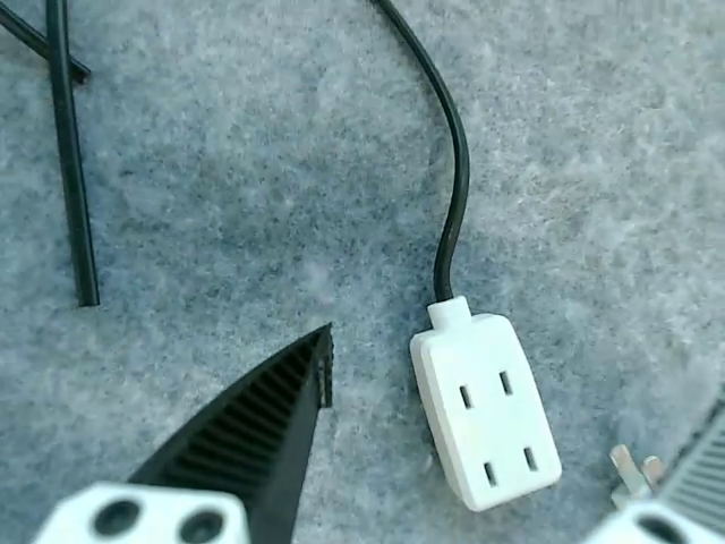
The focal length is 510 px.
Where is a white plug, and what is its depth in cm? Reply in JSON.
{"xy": [479, 393], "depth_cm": 19.1}
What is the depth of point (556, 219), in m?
0.221
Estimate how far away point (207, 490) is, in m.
0.084
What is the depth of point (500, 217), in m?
0.220
